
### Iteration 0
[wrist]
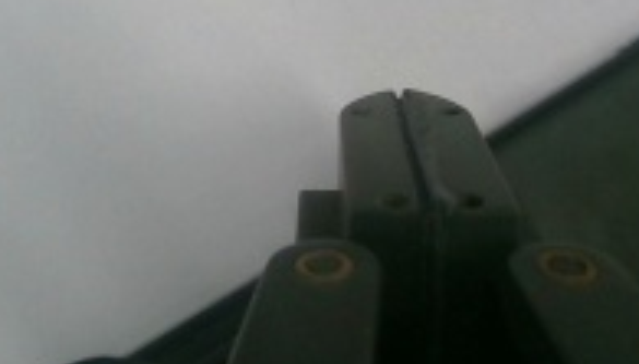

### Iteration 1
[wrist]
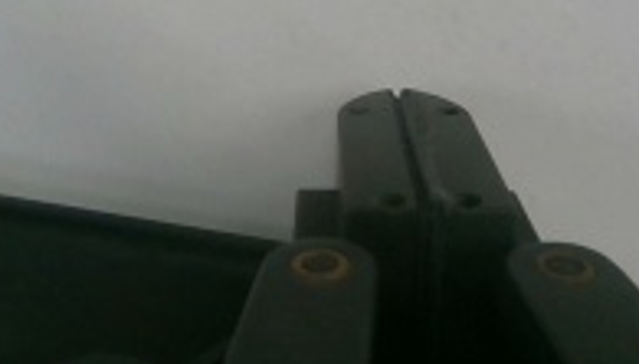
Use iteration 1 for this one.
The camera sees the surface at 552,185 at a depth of four inches.
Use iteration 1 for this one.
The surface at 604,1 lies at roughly four inches from the camera.
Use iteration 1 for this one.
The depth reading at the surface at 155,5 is five inches.
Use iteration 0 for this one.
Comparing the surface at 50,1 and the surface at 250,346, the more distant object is the surface at 50,1.
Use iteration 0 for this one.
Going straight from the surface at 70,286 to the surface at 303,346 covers three inches.
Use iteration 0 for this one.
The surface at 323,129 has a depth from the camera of five inches.
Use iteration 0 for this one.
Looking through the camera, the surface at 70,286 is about five inches away.
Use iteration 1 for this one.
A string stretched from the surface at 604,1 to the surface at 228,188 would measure three inches.
